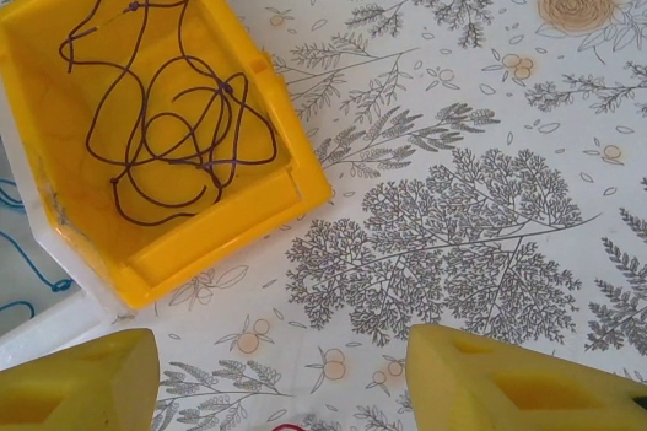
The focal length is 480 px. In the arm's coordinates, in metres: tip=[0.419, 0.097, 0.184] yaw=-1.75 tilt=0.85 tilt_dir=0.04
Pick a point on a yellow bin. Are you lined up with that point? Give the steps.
Yellow bin: pixel (167, 149)
Spot straight below the gripper: (357, 353)
Gap right in the image ≈ -0.108 m
Gap up in the image ≈ 0.123 m
Image right, in the arm's axes = (cos(yaw), sin(yaw)) = (cos(-1.75), sin(-1.75)) = (-0.178, -0.984)
Image up, in the arm's axes = (-sin(yaw), cos(yaw)) = (0.984, -0.178)
Move = gap right × image right + gap up × image up = -0.108 × (-0.178, -0.984) + 0.123 × (0.984, -0.178) = (0.140, 0.084) m
New position = tip + move = (0.419, 0.097) + (0.140, 0.084) = (0.559, 0.181) m
Distance to move = √(0.140² + 0.084²) = 0.163 m
Lined up (within 0.02 m)? 0.163 ≥ 0.02, so no
